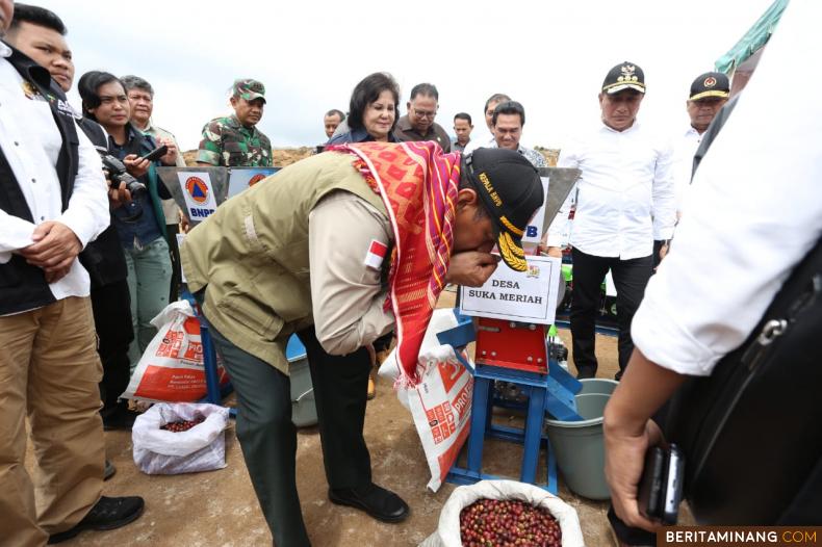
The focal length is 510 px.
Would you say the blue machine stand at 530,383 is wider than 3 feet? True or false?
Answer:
False
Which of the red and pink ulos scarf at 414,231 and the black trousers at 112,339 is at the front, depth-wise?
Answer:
The red and pink ulos scarf
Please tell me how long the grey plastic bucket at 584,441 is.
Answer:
~1.2 feet
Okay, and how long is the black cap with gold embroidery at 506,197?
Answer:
~1.0 feet
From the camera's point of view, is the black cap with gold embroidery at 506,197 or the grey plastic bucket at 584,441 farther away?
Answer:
The grey plastic bucket
